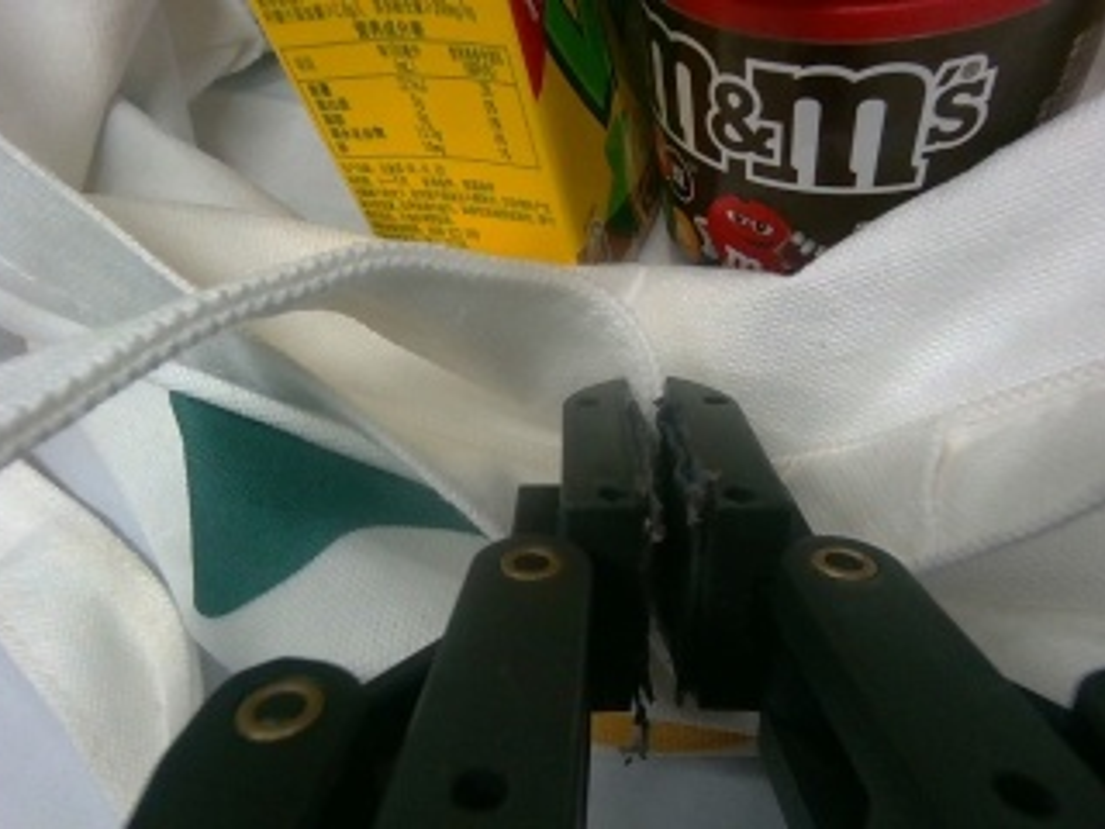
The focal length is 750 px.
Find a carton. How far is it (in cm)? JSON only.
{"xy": [426, 119], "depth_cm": 11.0}
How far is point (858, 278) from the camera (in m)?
0.111
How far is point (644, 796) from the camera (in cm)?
9.4
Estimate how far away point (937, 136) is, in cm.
9.6
